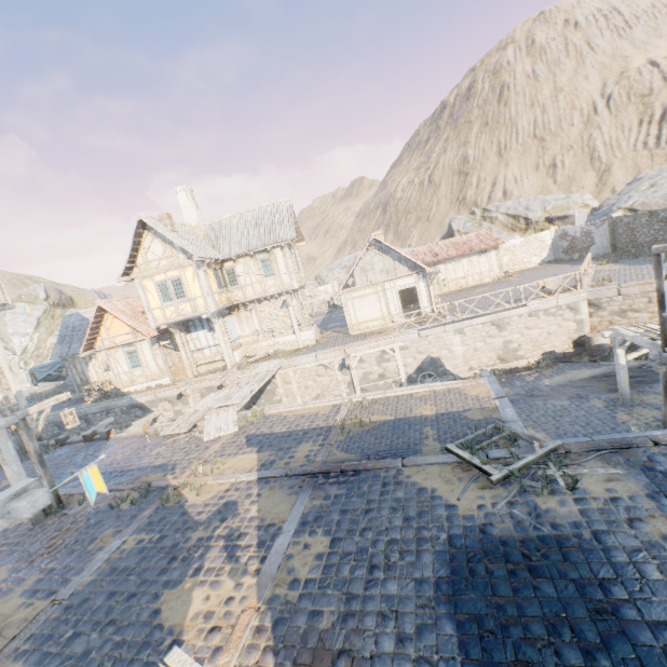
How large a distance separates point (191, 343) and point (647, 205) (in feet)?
115

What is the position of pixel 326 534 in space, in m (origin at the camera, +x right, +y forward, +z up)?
(-0.13, 6.29, -3.65)

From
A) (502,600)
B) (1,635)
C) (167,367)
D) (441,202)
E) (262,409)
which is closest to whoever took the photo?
(502,600)

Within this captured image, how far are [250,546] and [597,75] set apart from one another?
87389mm

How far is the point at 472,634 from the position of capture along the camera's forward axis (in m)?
4.15

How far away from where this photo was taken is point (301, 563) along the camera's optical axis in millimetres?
5792

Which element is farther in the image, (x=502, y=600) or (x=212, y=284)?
(x=212, y=284)

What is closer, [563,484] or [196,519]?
[563,484]

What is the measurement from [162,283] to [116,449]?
10136 mm

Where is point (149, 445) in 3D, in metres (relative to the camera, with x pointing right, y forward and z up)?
(-6.93, 12.96, -4.19)

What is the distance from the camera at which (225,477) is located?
29.8ft

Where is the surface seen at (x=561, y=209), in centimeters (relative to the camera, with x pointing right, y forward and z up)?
(2315, 3514, 1256)

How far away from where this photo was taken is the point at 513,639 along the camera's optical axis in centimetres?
399

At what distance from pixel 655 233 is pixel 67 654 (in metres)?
33.8

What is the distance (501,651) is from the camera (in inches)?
154

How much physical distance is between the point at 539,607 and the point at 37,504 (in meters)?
6.21

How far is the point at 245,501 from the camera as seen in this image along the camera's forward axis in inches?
312

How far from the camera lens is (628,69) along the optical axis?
56112 millimetres

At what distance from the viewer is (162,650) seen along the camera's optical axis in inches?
194

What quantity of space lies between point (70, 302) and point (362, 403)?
54.6 metres

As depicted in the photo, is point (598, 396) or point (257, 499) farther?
point (598, 396)

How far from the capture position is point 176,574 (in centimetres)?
626

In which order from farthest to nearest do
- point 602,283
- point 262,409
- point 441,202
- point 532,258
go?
1. point 441,202
2. point 532,258
3. point 602,283
4. point 262,409
